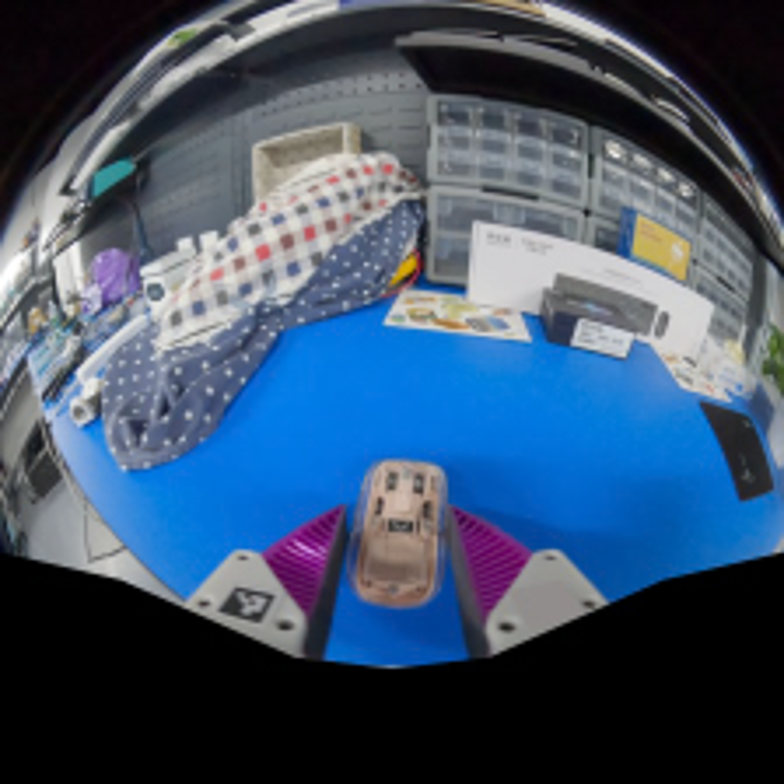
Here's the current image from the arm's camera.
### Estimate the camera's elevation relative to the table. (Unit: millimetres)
It's 194mm up.

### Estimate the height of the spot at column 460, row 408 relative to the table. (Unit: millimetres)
Its height is 0mm.

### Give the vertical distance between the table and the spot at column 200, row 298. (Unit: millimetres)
Its height is 84mm.

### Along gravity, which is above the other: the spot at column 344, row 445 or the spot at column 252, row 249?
It's the spot at column 252, row 249.

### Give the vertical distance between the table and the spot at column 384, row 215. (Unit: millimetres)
Its height is 145mm.

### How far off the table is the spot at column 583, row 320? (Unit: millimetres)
Its height is 48mm.

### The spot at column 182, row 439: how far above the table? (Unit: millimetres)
Its height is 15mm.

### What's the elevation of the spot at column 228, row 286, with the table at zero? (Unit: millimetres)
It's 89mm up.

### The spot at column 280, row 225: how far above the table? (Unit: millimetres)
Its height is 154mm.

